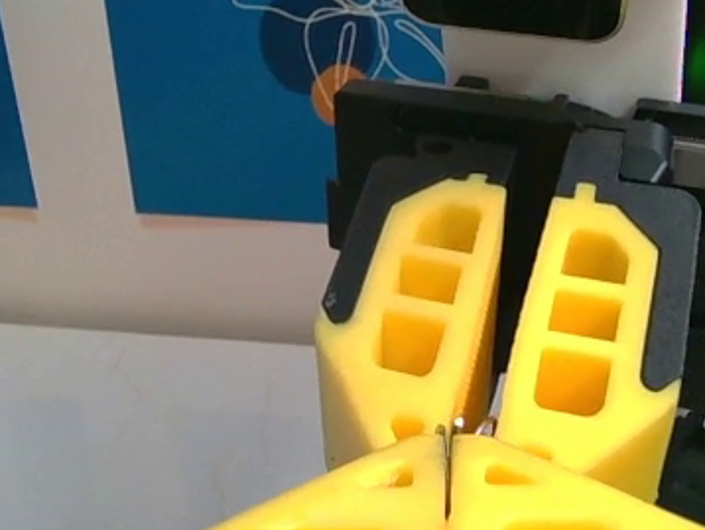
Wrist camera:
- how far apart point <280, 219> and point <245, 416>
Use centimetres. Number only.
= 19.8
- Point <704, 257> and point <603, 142>: distance (centimetres)? Number only.
= 3.6
- i need the depth for point <603, 142>
Use centimetres. Number only.
= 14.1
